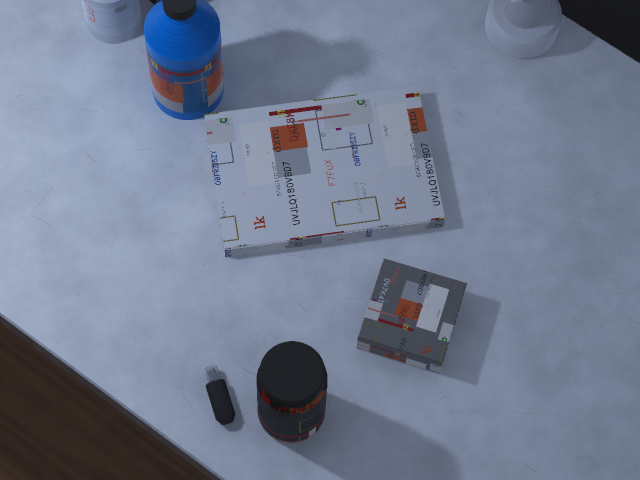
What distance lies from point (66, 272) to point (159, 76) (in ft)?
0.657

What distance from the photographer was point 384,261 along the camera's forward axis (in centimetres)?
156.8

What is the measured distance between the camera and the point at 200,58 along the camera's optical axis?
5.092ft

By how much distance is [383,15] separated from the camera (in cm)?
170.4

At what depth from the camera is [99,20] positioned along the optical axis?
164.6 centimetres

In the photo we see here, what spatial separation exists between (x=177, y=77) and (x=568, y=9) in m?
0.634

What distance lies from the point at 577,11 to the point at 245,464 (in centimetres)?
77.8

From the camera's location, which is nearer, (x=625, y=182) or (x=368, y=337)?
(x=368, y=337)

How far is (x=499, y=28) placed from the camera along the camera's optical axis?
1.662 metres

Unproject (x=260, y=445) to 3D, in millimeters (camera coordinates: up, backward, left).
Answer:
(-182, -1527, 53)

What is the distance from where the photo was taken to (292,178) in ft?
5.291

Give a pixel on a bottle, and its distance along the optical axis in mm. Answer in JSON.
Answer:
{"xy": [184, 57], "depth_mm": 1545}

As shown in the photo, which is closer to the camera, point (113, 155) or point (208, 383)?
point (208, 383)

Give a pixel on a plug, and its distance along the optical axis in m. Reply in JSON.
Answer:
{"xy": [219, 396], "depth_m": 1.529}

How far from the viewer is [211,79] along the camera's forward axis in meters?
1.601

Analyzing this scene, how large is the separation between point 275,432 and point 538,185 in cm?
35.5

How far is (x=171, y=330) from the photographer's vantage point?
61.74 inches

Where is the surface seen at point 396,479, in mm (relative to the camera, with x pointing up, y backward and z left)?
(-211, -1518, -68)
